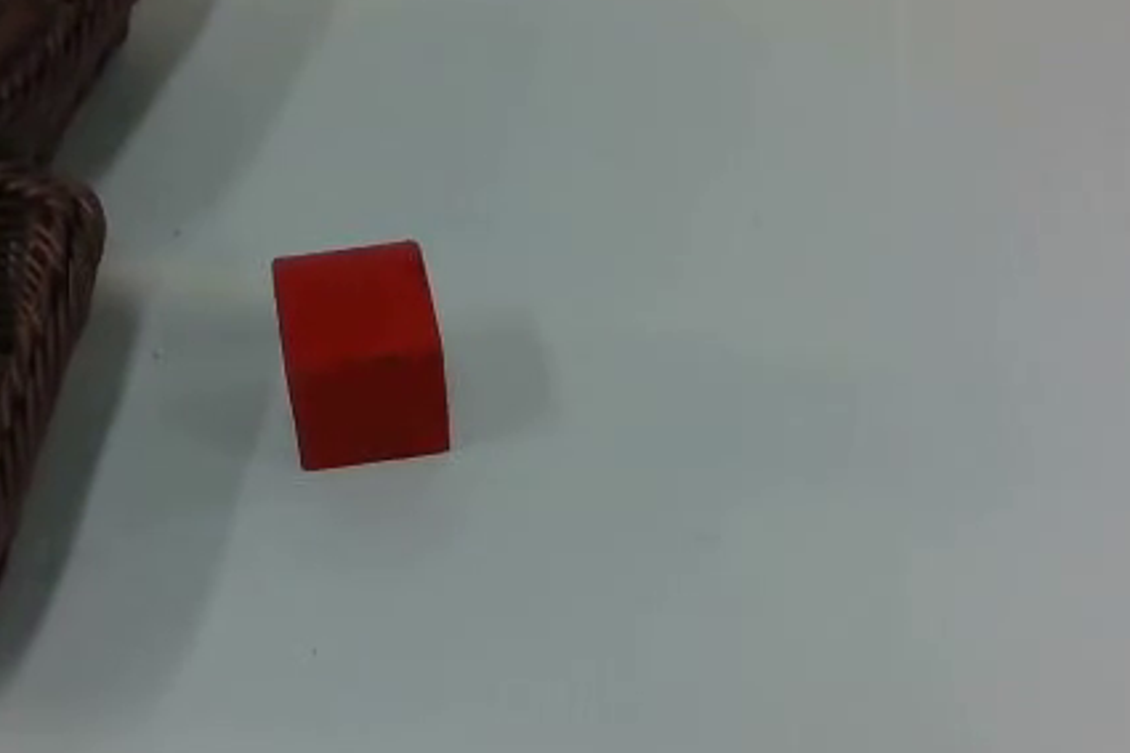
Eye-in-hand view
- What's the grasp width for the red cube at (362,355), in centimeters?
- About 4.7 cm across.
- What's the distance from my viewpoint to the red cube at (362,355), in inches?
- Maybe 18.8 in.
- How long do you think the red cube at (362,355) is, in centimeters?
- Estimated 6.7 cm.
